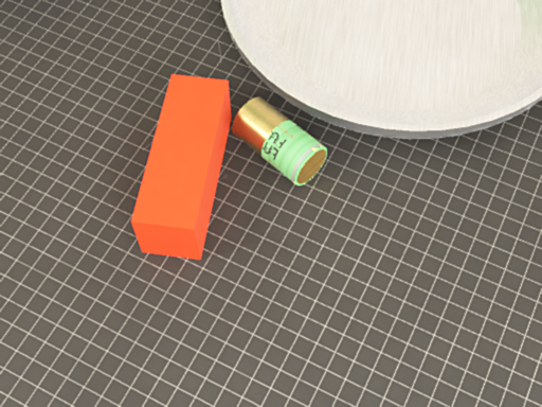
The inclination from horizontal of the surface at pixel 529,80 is 28 deg.
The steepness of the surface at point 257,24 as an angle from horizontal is 24 deg.
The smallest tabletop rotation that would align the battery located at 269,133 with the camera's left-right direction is 44 deg.
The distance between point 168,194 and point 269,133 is 2.7 in.
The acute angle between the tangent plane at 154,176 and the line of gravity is 90 deg.
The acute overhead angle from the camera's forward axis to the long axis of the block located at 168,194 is 10 deg.
